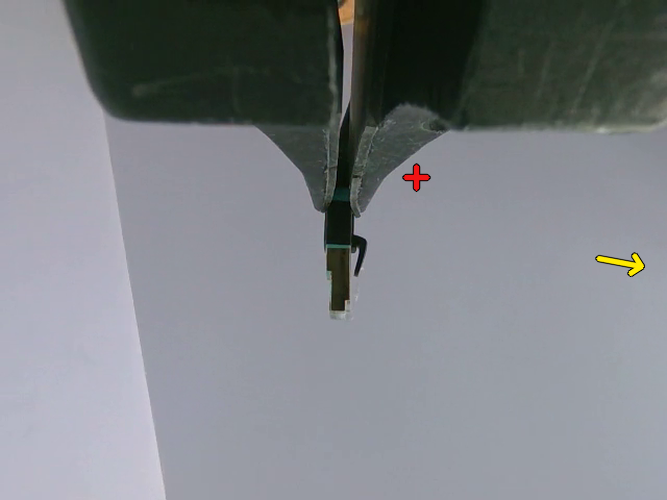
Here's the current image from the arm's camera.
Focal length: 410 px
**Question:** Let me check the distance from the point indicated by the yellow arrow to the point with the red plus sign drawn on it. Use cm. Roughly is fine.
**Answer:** 42 centimeters.

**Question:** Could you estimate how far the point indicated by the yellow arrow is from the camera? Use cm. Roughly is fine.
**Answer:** 71 centimeters.

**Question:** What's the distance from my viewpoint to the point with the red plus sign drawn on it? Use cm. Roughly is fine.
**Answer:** 77 centimeters.

